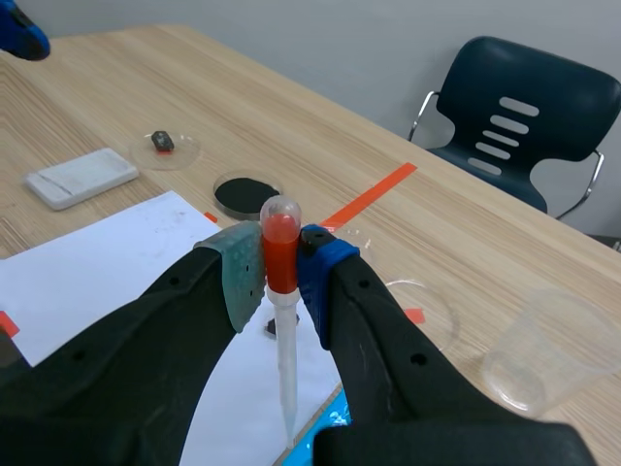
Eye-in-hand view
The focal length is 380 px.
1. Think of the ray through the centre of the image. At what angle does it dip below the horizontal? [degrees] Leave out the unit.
43
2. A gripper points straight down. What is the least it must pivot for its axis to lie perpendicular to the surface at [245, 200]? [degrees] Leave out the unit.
3
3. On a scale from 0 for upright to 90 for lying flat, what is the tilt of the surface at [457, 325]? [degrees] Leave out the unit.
90
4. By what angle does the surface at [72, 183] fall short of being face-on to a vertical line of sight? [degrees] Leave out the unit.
3
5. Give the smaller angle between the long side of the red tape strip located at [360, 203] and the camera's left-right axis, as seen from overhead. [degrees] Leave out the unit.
50
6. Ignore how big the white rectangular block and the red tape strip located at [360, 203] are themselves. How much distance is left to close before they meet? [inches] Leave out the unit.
9.1
